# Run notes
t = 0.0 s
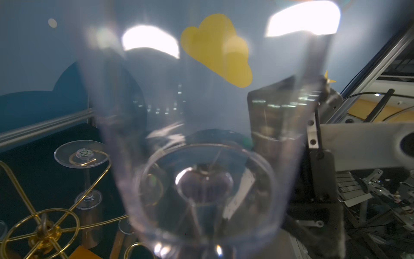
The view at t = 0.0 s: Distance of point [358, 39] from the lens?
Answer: 50.5 cm
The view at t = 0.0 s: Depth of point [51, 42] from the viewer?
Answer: 48.9 cm
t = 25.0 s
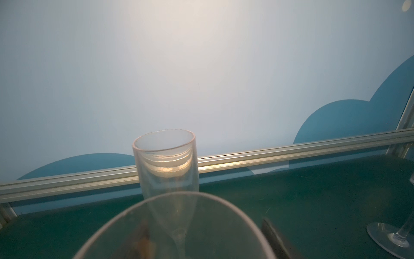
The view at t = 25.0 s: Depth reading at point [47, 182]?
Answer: 30.6 cm
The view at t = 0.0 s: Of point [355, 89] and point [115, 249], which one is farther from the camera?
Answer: point [355, 89]
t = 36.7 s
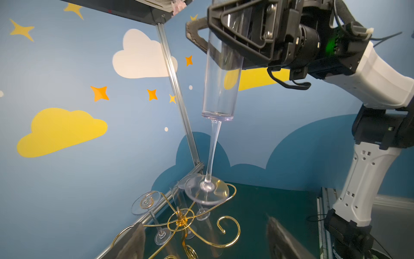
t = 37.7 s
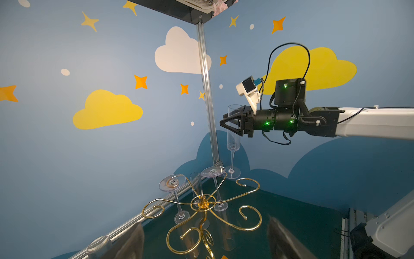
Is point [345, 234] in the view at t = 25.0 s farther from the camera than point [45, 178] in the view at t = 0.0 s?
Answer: nope
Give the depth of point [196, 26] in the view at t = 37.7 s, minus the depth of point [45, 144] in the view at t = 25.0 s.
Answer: 55.9 cm
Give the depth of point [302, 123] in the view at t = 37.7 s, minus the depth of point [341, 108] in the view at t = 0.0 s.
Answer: -22.5 cm
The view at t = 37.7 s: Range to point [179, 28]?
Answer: 77.8 cm
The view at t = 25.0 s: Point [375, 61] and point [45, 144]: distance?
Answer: 82.0 cm
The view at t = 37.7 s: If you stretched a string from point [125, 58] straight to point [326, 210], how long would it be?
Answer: 107.4 cm
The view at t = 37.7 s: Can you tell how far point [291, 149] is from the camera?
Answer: 74.0 cm
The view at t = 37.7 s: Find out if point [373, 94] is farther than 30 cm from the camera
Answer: yep
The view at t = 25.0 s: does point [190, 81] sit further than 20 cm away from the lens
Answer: yep
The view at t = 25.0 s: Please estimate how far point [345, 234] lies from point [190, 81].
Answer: 40.4 cm
